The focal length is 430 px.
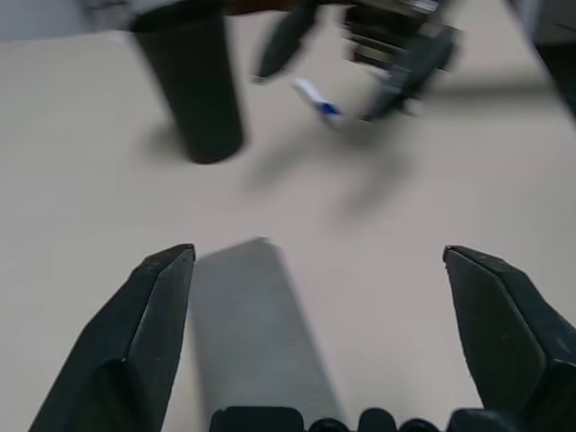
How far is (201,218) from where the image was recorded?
1.063ft

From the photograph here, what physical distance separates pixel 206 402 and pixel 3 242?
255 millimetres

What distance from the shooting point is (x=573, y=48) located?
2142 mm

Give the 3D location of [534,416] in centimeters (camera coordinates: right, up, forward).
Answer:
(4.6, -3.8, 7.9)

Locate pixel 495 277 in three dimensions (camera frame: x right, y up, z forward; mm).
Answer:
(46, -14, 95)

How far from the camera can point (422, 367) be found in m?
0.20

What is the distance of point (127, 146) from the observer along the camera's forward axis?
0.43 m

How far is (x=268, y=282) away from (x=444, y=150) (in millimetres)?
193

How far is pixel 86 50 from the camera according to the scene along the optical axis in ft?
2.33

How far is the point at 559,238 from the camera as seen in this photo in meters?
0.25

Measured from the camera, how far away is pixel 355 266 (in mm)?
262

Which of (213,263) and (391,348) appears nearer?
(391,348)

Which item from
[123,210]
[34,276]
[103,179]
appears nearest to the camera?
[34,276]

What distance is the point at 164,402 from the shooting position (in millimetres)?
91

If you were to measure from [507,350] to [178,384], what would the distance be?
0.586ft

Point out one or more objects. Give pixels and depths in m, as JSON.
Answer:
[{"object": "case", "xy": [255, 321], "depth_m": 0.211}]

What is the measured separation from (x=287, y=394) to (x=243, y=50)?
0.51m

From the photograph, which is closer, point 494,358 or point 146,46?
point 494,358
